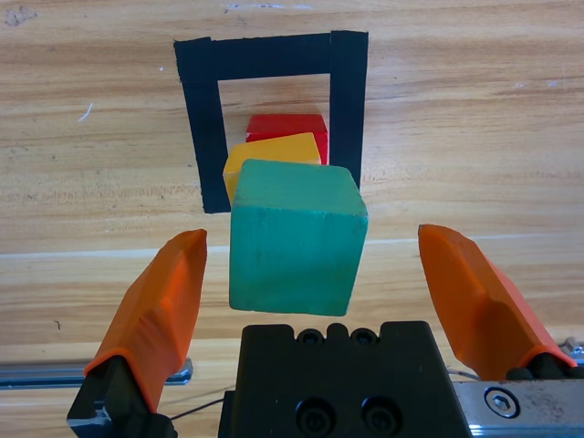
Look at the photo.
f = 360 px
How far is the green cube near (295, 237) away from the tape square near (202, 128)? From the green cube near (295, 237) to the tape square near (202, 128) it is 13.7 cm.
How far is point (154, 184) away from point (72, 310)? From point (154, 184) to point (72, 310) it is 13.9 cm.
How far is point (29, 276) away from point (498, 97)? From point (29, 276) to point (498, 97) it is 33.9 cm.
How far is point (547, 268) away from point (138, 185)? From point (547, 268) to point (138, 185) it is 29.5 cm.
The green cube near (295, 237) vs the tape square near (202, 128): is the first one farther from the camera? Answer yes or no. no
